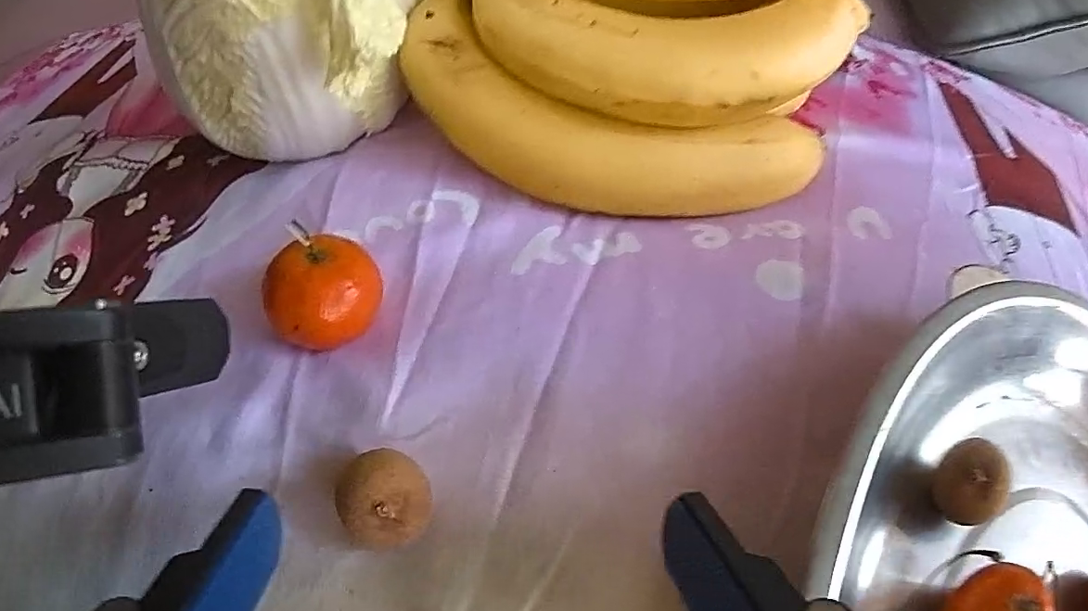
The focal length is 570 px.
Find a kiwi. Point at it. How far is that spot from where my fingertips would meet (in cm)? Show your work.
Where the fingertips would meet: pixel (471, 496), depth: about 12.9 cm
Kiwi: pixel (381, 495), depth: about 13.3 cm
Ahead = object depth - fingertip depth = 13.3 - 12.9 = 0.4 cm
Right of the fingertips: about -2.2 cm
Down from the fingertips: about 0.1 cm
Straight-line distance = sqrt(ahead^2 + right^2 + down^2) = sqrt(0.4^2 + (-2.2)^2 + 0.1^2) = 2.2 cm
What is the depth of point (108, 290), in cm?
21.1
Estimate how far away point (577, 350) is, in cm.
16.8
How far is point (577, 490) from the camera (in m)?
0.145
